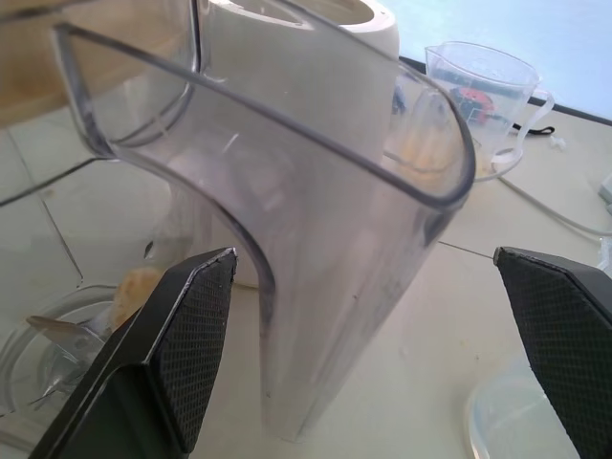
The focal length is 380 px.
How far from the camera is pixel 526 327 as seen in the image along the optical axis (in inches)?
3.37

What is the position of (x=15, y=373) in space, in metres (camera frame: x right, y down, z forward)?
(-0.129, 0.064, 0.168)

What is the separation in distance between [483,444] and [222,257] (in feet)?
0.580

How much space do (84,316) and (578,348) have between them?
0.682 ft

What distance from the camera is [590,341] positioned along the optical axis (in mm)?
66

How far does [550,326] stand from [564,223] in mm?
333

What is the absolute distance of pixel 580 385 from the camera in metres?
0.068

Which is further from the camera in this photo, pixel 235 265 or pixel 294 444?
pixel 294 444

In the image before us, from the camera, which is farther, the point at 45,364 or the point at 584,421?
the point at 45,364

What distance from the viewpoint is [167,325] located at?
2.44 inches

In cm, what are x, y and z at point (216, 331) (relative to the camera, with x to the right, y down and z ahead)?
(-1.9, 2.3, 8.6)

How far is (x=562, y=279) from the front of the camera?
0.074m

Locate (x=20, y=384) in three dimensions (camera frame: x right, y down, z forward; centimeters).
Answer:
(-12.5, 6.8, 16.5)

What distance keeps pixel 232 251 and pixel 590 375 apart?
0.080m

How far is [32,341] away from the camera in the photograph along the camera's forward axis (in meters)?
0.179

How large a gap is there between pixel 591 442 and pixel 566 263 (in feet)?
0.110

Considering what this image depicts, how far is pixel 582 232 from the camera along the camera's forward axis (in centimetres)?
34.0

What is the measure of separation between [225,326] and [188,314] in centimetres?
2.7

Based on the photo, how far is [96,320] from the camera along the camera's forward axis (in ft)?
0.635

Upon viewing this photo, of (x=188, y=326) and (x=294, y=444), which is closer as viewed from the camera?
(x=188, y=326)

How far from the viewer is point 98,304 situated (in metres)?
0.200

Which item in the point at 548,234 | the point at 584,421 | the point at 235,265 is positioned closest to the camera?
the point at 584,421

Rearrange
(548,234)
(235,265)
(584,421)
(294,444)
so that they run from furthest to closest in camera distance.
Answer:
(548,234) → (294,444) → (235,265) → (584,421)
